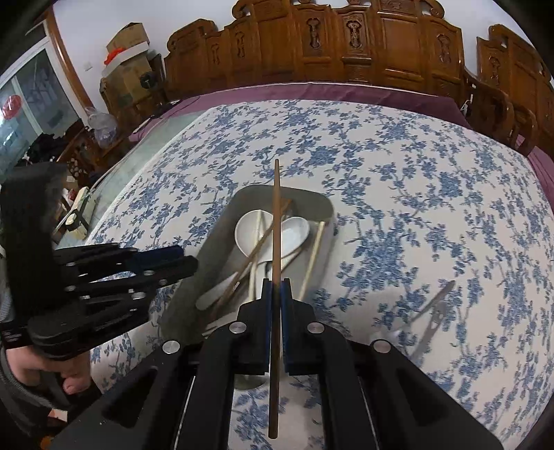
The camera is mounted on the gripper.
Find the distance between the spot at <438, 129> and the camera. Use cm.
I'd estimate 34.1 cm.
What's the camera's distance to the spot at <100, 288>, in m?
0.094 m from the camera.
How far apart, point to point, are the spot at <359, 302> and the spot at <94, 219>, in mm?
Somewhere around 660 mm.
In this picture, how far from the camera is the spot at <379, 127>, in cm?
Maybe 37.4 cm.
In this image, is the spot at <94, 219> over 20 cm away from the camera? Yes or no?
yes
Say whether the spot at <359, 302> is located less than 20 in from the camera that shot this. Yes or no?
yes
